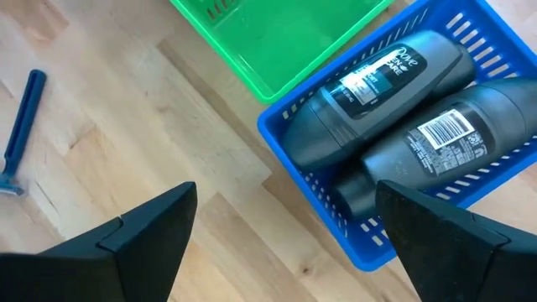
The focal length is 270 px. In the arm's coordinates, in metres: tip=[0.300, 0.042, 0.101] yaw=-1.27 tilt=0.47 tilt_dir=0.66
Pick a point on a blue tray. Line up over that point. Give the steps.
Blue tray: at (466, 20)
Spot straight below the gripper: (302, 190)
Gap right in the image ≈ 0.102 m
Gap up in the image ≈ 0.107 m
Image right, in the arm's axes = (cos(yaw), sin(yaw)) = (cos(-1.27), sin(-1.27)) = (0.296, -0.955)
Image up, in the arm's axes = (-sin(yaw), cos(yaw)) = (0.955, 0.296)
Move = gap right × image right + gap up × image up = 0.102 × (0.296, -0.955) + 0.107 × (0.955, 0.296) = (0.132, -0.066) m
Target = tip + move = (0.300, 0.042) + (0.132, -0.066) = (0.432, -0.024) m
Length of the move = √(0.132² + (-0.066)²) = 0.148 m
Lined up to begin with (within 0.02 m)? 0.148 ≥ 0.02, so no
